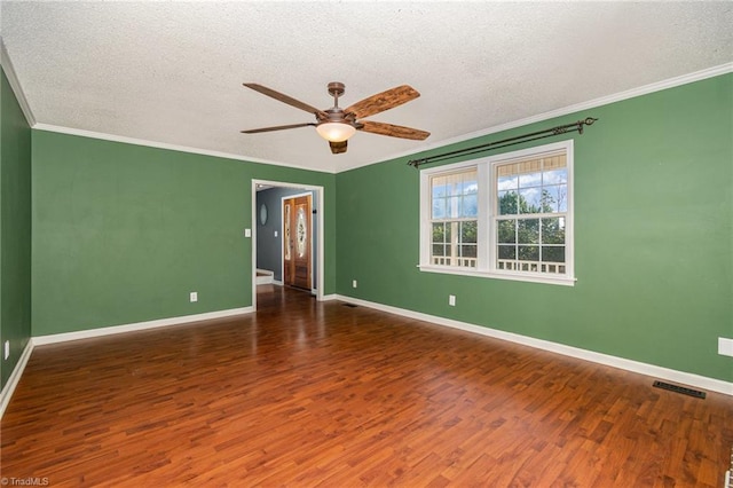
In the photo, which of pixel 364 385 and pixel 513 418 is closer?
pixel 513 418

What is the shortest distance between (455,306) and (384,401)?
90.8 inches

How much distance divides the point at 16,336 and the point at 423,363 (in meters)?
3.65

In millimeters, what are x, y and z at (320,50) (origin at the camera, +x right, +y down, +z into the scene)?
(-318, -1325, 2344)

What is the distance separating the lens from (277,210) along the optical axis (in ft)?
28.8

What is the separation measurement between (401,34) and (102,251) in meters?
4.36

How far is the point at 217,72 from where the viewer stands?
266 centimetres

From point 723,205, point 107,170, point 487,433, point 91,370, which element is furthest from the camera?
point 107,170

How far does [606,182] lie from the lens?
3240 mm

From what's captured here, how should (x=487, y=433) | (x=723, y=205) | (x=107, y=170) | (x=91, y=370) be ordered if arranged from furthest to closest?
(x=107, y=170) > (x=91, y=370) > (x=723, y=205) > (x=487, y=433)

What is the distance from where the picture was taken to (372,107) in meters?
2.41

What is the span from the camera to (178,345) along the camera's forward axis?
386cm

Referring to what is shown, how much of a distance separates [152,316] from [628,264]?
18.3 ft

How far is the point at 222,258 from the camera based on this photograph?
5.25 metres

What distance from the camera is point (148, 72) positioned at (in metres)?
2.66

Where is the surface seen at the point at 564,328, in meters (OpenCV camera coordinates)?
(2.05, 0.87, 3.54)

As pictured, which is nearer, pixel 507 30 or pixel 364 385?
pixel 507 30

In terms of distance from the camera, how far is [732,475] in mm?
1709

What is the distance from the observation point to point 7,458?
72.8 inches

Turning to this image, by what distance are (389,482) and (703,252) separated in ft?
9.91

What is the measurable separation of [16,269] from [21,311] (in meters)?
0.49

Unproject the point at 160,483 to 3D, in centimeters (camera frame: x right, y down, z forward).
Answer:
(-101, 118, 168)

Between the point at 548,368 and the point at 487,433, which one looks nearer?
the point at 487,433
